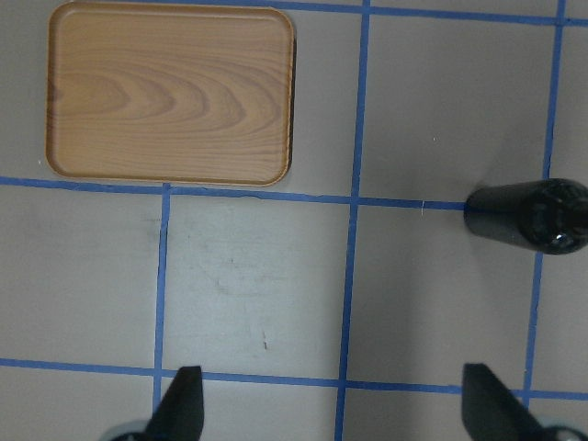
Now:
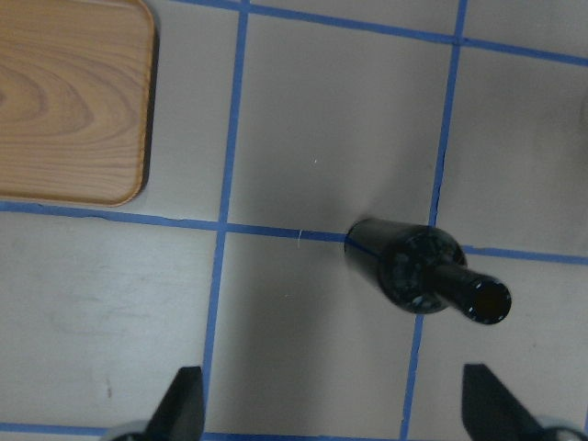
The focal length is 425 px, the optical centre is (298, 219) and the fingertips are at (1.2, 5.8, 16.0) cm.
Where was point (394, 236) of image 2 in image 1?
[525, 192]
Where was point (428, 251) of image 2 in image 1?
[565, 197]
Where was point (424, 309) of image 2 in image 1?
[564, 248]
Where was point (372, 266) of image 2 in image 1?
[505, 221]
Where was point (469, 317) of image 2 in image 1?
out of view
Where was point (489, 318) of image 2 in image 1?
out of view
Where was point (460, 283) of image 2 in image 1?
out of view
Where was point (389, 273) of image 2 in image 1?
[529, 220]
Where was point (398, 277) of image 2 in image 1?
[537, 223]
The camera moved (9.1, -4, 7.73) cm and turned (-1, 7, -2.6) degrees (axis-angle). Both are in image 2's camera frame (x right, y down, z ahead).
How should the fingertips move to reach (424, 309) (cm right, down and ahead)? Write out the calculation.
In image 1: (564, 248)
Lens distortion: small
Corrected for the turn = (564, 248) rotated by (1, -7, 2.6) degrees = (495, 249)
Parallax in x = 495 - 424 = 71 px
Pixels from centre = 495 - 298 = 197 px
Depth = (focal length · move right - pixels from centre · move ahead) / parallax = (425 · 9.1 - 197 · 7.73) / 71 = (3867.5 - 1522.81) / 71 = 2344.69 / 71 = 33.0 cm
Right of the camera = (x - centre x) · depth / focal length = (424 - 298) · 33.0 / 425 = 9.8 cm
Down from the camera = (y - centre y) · depth / focal length = (309 - 219) · 33.0 / 425 = 7.0 cm
From the fingertips = (right, down, depth) - fingertips = (9.8, 7.0, 33.0) - (1.2, 5.8, 16.0) = (8.6, 1.2, 17.0) cm
Between the fingers? no
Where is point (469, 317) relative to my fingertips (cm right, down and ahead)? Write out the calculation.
In image 1: out of view, so can't triangulate
Depth by eye ≈ 24.9 cm
Right of the camera = (x - centre x) · depth / focal length = (469 - 298) · 24.9 / 425 = 10.0 cm
Down from the camera = (y - centre y) · depth / focal length = (317 - 219) · 24.9 / 425 = 5.7 cm
From the fingertips = (right, down, depth) - fingertips = (10.0, 5.7, 24.9) - (1.2, 5.8, 16.0) = (8.8, -0.1, 8.9) cm
Between the fingers? no
